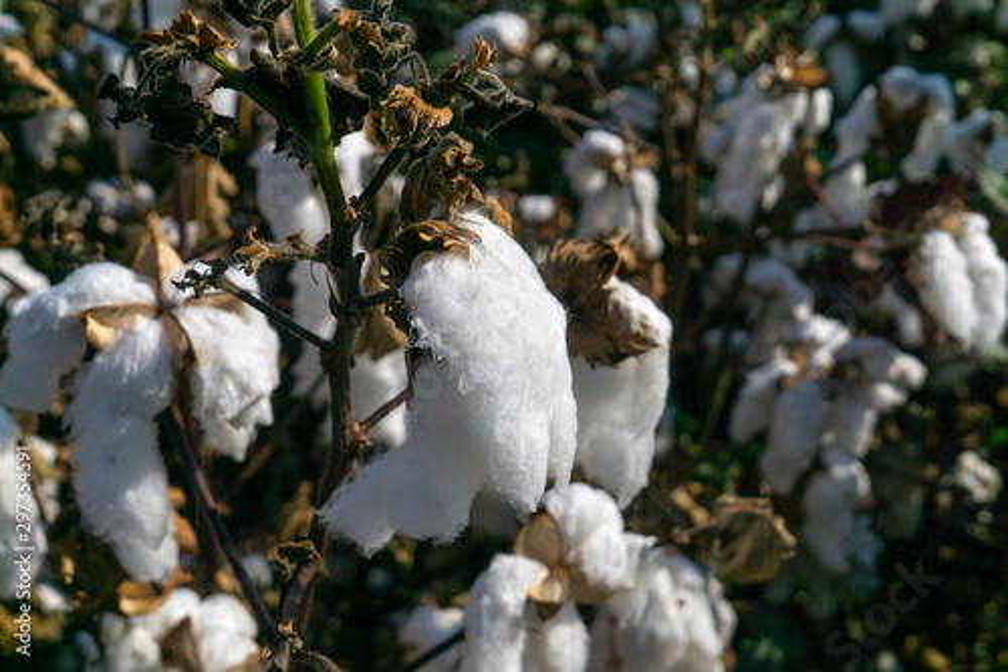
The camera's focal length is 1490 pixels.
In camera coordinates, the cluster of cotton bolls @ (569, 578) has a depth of 46.2 centimetres.
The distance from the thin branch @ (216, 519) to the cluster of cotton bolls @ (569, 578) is 11.3 centimetres.
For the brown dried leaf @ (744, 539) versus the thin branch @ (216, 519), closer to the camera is the thin branch.
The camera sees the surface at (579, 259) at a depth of 40.2 centimetres.
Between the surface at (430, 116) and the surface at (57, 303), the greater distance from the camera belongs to the surface at (57, 303).
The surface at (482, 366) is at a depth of 32.9 centimetres.
